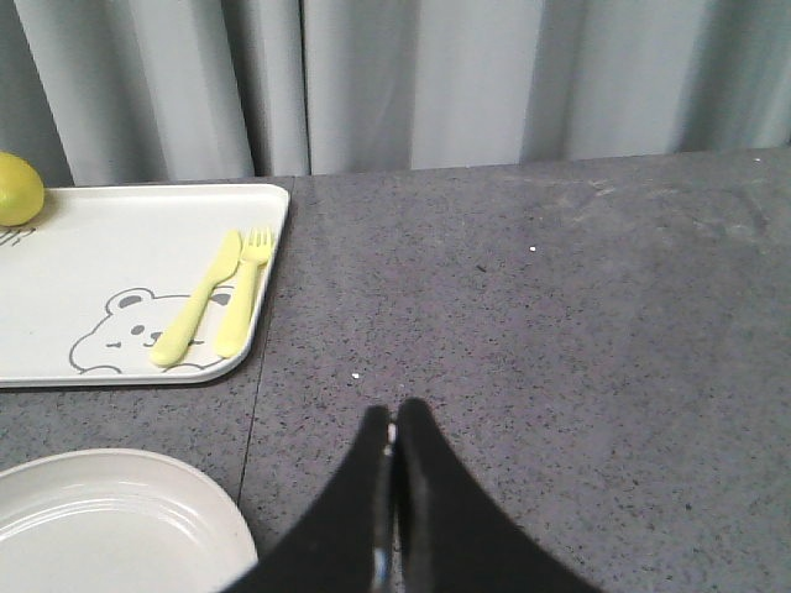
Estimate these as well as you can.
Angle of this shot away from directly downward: 53°
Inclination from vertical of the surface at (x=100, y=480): 43°
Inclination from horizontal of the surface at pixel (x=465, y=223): 0°
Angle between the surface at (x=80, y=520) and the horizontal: 22°
